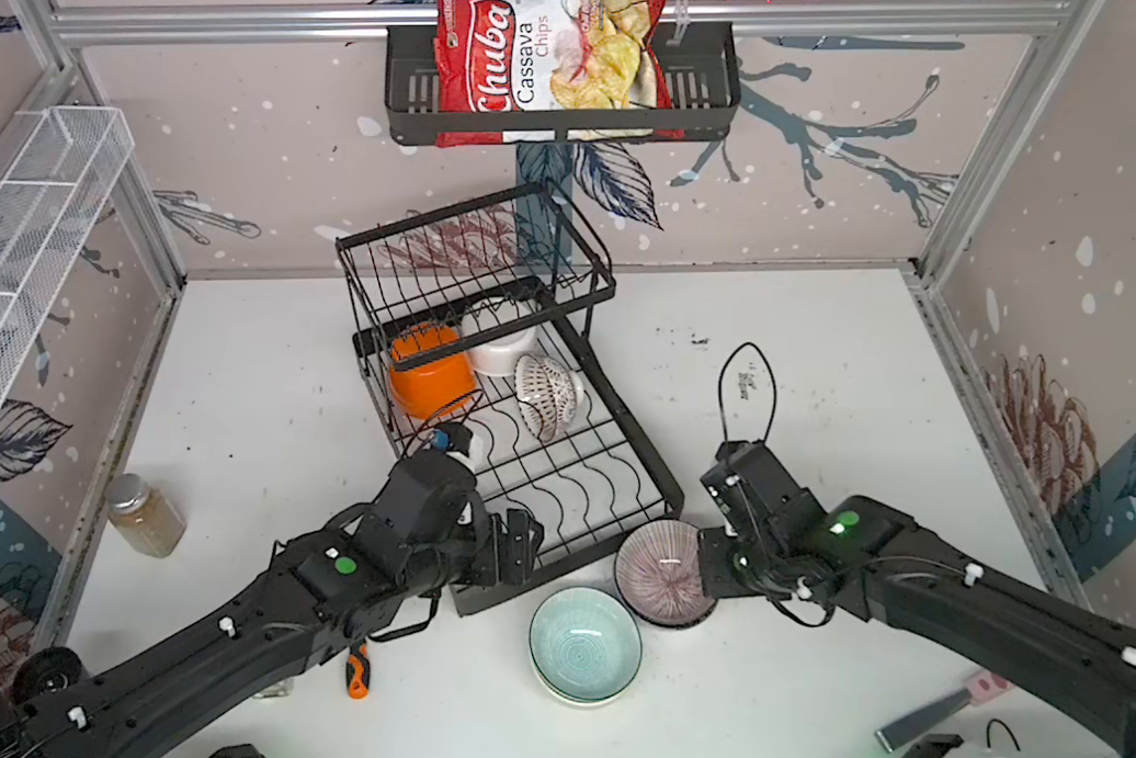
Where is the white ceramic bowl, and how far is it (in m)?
(506, 354), 1.049 m
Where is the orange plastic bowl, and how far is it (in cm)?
(431, 372), 99.3 cm
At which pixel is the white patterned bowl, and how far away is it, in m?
(552, 393), 0.952 m
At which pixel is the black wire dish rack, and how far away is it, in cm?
(469, 338), 82.5 cm
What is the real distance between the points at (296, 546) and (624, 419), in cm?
49.9
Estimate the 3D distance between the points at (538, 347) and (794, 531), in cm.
51.5
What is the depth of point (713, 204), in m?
1.198
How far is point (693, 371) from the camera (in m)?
1.124
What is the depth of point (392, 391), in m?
1.040
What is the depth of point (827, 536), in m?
0.605
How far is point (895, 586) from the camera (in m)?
0.552
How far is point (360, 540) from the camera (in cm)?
63.1
